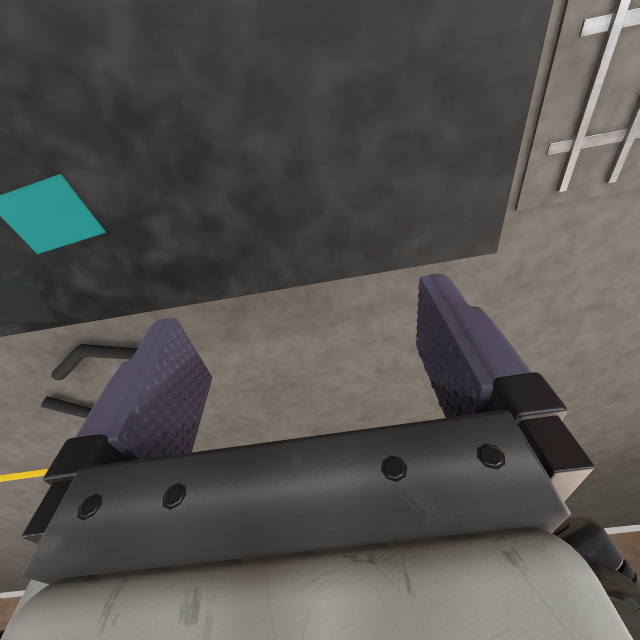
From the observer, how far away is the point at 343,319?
167.0 centimetres

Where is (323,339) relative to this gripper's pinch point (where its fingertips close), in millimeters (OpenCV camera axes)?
(27, 106, 1627)

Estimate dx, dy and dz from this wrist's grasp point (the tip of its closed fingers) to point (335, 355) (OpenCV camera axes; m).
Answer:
(0.099, 0.207, 1.717)

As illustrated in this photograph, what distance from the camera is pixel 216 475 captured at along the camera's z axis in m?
0.063

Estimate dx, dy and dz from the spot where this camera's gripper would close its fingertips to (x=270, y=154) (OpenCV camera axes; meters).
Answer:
(-0.047, -0.184, 0.202)

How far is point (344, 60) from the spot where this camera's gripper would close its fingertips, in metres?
0.292

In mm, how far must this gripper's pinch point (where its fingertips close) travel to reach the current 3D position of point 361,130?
284

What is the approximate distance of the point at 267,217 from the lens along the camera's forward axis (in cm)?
37.7

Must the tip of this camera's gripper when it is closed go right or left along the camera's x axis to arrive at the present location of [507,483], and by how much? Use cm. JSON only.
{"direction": "right", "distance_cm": 3.9}

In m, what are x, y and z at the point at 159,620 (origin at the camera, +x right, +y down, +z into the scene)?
(-0.024, 0.045, 0.046)

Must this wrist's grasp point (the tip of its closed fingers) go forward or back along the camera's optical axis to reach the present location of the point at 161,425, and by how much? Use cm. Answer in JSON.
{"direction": "back", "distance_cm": 2.9}

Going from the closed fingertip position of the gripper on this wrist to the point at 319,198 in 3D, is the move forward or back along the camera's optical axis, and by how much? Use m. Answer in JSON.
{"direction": "forward", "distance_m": 0.235}

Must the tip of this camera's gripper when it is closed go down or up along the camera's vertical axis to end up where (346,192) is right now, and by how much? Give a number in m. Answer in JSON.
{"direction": "up", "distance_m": 0.155}

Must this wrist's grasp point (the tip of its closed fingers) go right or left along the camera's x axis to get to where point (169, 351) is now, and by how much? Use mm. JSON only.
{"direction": "left", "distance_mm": 48}

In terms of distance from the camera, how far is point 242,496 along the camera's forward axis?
5.9cm

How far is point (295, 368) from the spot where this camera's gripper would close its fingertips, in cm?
180.3

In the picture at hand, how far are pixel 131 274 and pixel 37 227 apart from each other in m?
0.108

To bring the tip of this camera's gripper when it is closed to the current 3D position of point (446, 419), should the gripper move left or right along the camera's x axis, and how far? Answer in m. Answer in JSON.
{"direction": "right", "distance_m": 0.033}

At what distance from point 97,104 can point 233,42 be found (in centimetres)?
14.5

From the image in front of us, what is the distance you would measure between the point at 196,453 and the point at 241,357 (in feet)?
5.953
